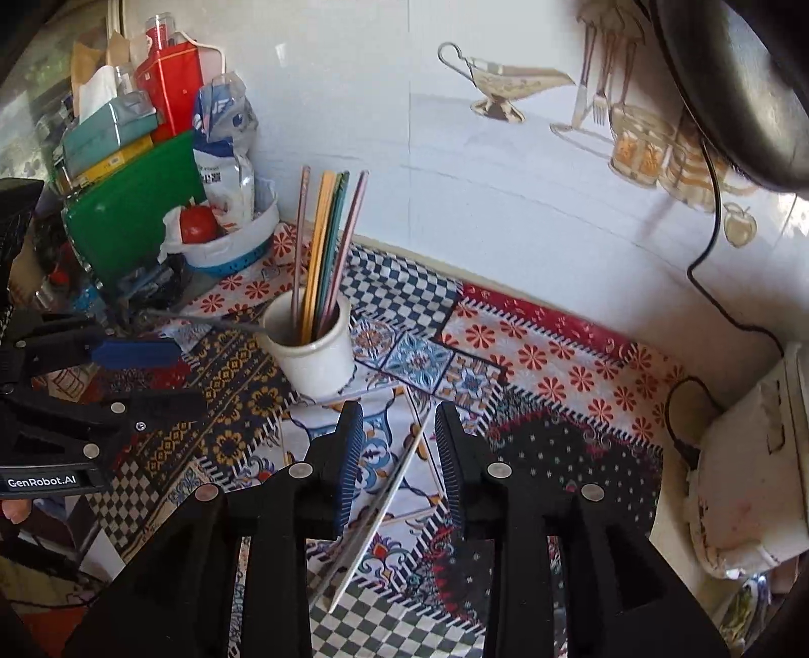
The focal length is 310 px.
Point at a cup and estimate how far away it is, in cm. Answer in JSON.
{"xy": [318, 368], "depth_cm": 29.6}
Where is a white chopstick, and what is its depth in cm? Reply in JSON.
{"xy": [386, 496], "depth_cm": 27.1}
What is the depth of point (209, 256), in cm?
38.3
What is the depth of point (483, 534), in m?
0.07
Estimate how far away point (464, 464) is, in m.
0.08
